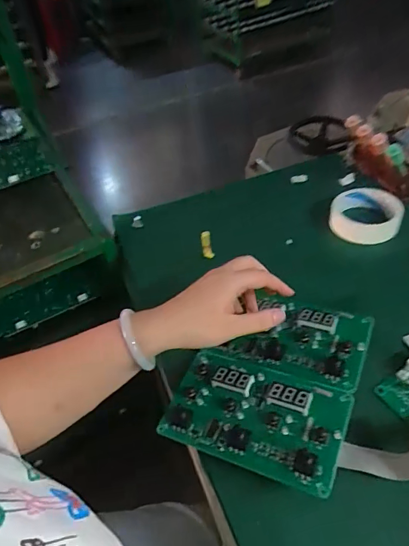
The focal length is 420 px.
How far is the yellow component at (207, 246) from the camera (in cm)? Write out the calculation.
Edges: (203, 231), (209, 259)
Real span ≈ 4.2 cm
Span in pixels = sqrt((209 - 203)^2 + (259 - 231)^2) = 29 px
Distance = focal length * real span / span in pixels = 420 * 4.2 / 29 = 60.8 cm
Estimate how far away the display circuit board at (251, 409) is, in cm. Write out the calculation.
Edges: (292, 298), (248, 471)
Real span ≈ 18.3 cm
Span in pixels = sqrt((292 - 248)^2 + (471 - 298)^2) = 179 px
Distance = focal length * real span / span in pixels = 420 * 18.3 / 179 = 42.9 cm
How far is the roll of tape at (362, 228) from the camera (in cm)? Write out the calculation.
Edges: (328, 216), (403, 216)
Real span ≈ 10.9 cm
Span in pixels = 403 - 328 = 75 px
Distance = focal length * real span / span in pixels = 420 * 10.9 / 75 = 61.0 cm
